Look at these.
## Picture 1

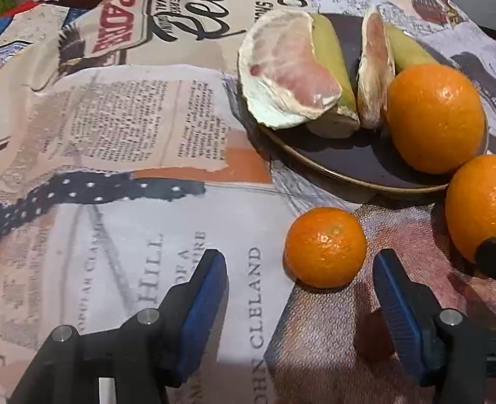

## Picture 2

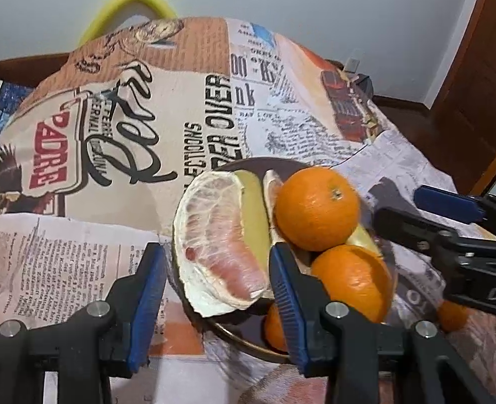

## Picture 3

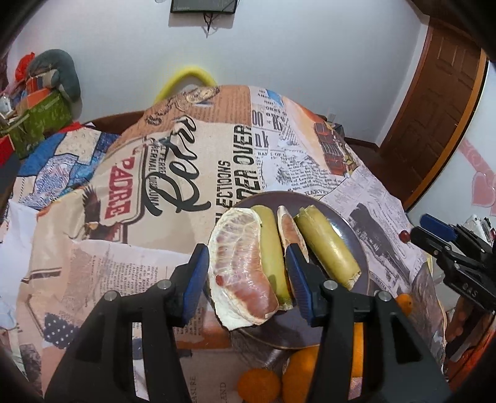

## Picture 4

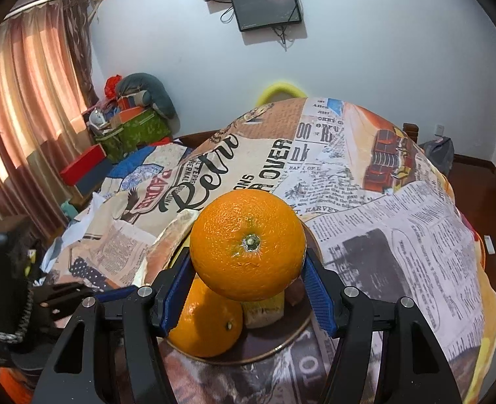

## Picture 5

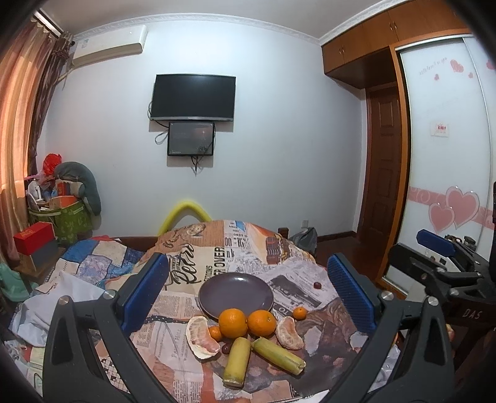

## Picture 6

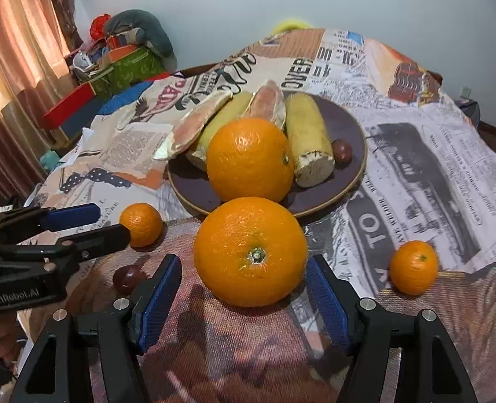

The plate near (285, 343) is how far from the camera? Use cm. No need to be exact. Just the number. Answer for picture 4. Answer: 13
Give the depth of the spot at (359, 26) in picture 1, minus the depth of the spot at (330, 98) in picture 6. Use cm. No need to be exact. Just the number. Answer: -7
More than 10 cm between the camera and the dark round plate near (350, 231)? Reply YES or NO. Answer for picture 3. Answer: YES
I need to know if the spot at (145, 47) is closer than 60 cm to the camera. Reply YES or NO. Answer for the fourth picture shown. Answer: NO
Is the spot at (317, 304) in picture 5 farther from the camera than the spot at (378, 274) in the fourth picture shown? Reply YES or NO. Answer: YES
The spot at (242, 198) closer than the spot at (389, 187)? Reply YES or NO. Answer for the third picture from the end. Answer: YES
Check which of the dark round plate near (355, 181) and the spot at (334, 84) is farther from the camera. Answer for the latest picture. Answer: spot at (334, 84)
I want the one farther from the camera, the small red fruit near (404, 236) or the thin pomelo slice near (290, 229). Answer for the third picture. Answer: small red fruit
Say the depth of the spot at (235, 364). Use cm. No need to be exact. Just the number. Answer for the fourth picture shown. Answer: 13
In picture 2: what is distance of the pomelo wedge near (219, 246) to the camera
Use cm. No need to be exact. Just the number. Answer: 20
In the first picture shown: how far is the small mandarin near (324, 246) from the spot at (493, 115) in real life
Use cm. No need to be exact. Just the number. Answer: 22
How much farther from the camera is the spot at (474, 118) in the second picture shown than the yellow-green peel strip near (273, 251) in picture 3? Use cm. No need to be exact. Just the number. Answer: 148
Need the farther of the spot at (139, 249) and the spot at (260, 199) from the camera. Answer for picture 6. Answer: spot at (139, 249)
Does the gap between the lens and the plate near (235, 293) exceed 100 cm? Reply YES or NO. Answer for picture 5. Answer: NO
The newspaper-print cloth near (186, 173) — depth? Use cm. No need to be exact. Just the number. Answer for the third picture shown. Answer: 31
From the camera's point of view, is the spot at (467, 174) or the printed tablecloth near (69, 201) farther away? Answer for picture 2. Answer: spot at (467, 174)
